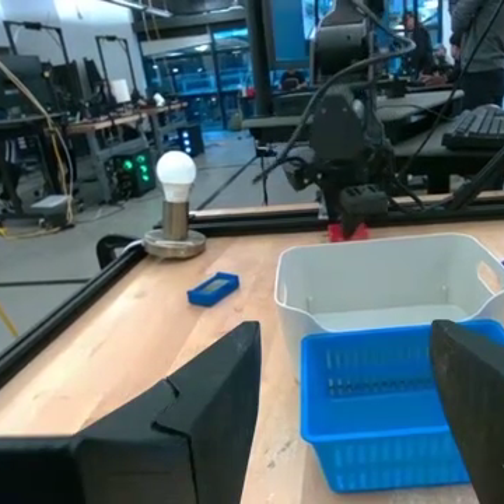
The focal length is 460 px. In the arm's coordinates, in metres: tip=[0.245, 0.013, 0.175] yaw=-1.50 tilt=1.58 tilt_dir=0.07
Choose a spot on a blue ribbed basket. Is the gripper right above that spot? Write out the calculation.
Blue ribbed basket: pixel (368, 436)
Going straight down, the gripper lands: below the picture
Error right in the picture ≈ 0.013 m
Error up in the picture ≈ 0.105 m
Picture right, in the arm's axes = (cos(yaw), sin(yaw)) = (cos(-1.50), sin(-1.50)) = (0.071, -0.997)
Picture up, in the arm's axes = (-sin(yaw), cos(yaw)) = (0.997, 0.071)
Move = error right × picture right + error up × picture up = 0.013 × (0.071, -0.997) + 0.105 × (0.997, 0.071) = (0.106, -0.006) m
Goal = tip + move = (0.245, 0.013) + (0.106, -0.006) = (0.351, 0.007) m
Distance to move = √(0.106² + (-0.006)²) = 0.106 m
Lined up (within 0.02 m)? 0.106 ≥ 0.02, so no
